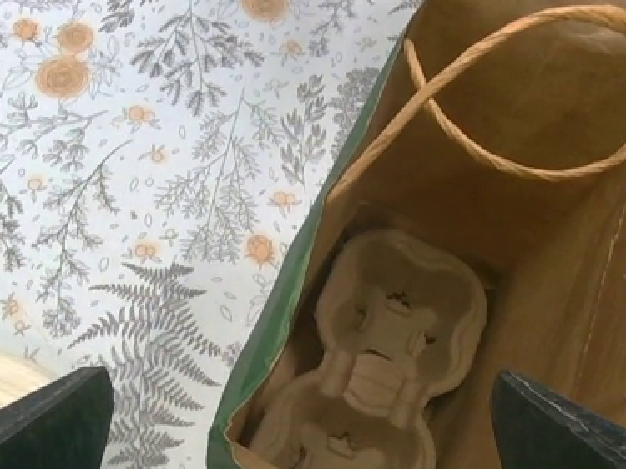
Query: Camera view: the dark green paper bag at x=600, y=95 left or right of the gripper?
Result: right
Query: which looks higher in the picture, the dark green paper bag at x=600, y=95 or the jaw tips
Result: the dark green paper bag at x=600, y=95
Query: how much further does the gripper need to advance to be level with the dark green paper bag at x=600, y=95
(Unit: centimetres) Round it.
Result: 17 centimetres
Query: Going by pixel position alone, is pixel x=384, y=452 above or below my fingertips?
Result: below
